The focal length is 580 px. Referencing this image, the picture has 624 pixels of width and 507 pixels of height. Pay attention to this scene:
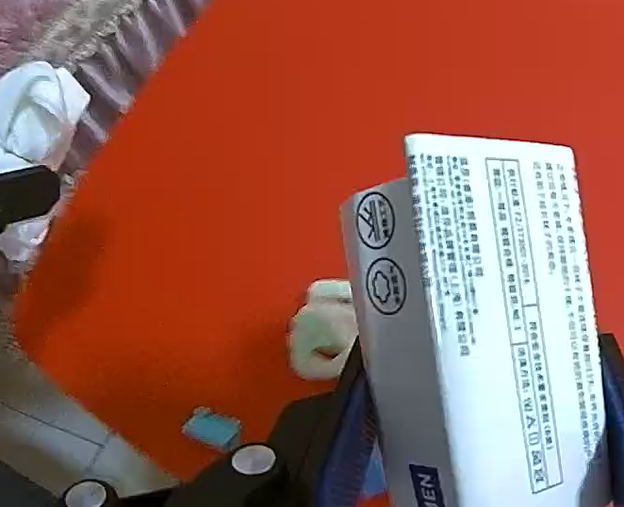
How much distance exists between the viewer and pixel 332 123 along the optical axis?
1.112 ft

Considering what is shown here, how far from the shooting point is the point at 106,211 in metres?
0.366

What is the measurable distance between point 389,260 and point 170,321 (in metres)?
0.239

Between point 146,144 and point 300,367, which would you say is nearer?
point 300,367

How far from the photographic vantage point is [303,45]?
383 mm

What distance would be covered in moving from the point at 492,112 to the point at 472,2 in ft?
0.341

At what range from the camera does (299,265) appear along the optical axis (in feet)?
0.984

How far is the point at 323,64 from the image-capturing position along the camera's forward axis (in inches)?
14.45

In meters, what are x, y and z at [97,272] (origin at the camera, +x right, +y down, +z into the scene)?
(-0.135, 0.013, 0.344)

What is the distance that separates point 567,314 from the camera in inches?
3.36

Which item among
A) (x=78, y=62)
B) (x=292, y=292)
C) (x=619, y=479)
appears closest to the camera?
(x=619, y=479)

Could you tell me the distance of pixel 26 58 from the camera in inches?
15.94

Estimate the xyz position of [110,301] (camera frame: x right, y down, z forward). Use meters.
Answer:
(-0.121, 0.029, 0.331)

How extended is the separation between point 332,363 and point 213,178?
5.85 inches

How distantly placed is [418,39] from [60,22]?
0.939 ft

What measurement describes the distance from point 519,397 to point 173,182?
30.8 cm

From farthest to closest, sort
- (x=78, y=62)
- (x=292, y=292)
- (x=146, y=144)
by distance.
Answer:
(x=78, y=62)
(x=146, y=144)
(x=292, y=292)

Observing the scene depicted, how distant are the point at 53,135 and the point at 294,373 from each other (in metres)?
0.155

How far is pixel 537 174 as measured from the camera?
0.289 feet

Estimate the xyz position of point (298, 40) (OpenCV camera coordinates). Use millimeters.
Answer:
(-14, -146, 387)

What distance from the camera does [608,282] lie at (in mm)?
242

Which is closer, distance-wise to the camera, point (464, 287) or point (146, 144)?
point (464, 287)

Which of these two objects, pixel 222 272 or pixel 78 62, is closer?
pixel 222 272
